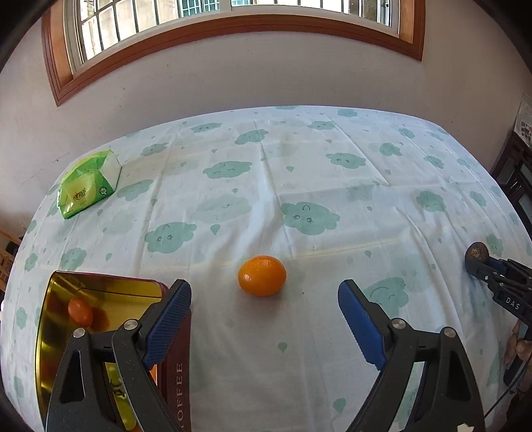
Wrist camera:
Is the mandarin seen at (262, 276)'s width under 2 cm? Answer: nope
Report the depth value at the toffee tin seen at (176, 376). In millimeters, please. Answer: 108 mm
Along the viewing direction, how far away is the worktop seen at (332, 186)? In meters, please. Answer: 0.258 m
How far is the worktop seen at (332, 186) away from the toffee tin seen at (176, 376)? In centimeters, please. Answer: 26.8 cm
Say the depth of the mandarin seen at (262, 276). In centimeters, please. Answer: 15.8 cm
